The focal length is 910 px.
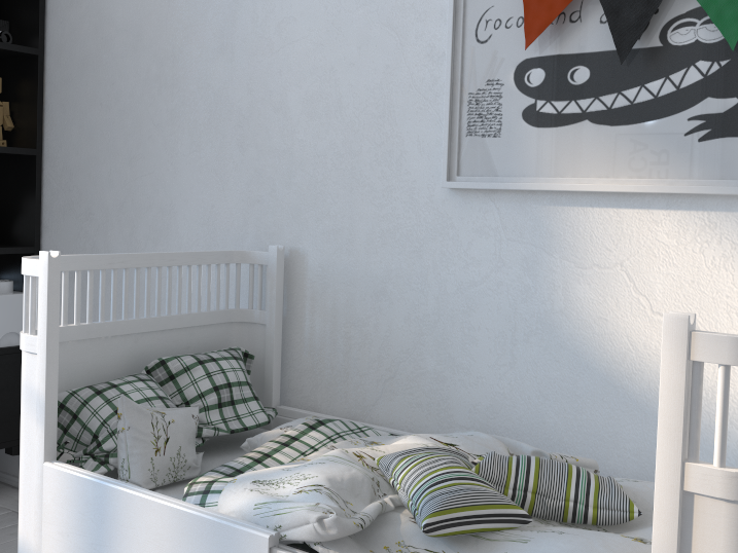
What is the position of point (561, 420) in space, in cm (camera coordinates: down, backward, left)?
(29, -183, -38)

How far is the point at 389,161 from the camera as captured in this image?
2.05 m

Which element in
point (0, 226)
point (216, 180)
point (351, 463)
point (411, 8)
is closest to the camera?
point (351, 463)

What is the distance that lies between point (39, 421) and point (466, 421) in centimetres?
86

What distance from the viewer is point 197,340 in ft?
7.11

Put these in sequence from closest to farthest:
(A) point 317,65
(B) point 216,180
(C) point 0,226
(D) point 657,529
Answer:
(D) point 657,529, (A) point 317,65, (B) point 216,180, (C) point 0,226

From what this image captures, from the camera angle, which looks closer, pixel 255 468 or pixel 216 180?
pixel 255 468

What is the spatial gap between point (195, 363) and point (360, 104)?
0.69 meters

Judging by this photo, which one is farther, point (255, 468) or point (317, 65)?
point (317, 65)

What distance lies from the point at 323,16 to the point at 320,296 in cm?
67

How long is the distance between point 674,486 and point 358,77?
4.34ft

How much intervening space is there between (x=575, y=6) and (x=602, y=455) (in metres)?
0.87

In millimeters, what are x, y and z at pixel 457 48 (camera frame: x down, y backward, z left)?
(-480, -1906, -187)

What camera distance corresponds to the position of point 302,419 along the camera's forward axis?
1.90m

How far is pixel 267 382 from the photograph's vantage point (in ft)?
7.31

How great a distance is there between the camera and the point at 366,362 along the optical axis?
2112mm

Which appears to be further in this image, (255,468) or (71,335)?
(71,335)

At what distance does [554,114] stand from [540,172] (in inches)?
4.6

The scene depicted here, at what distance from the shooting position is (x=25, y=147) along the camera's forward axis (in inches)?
111

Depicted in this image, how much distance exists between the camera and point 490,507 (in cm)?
133

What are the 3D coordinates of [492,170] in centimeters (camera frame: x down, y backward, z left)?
(-22, -187, -25)

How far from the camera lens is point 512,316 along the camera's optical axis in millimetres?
1887

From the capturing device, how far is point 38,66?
9.06ft
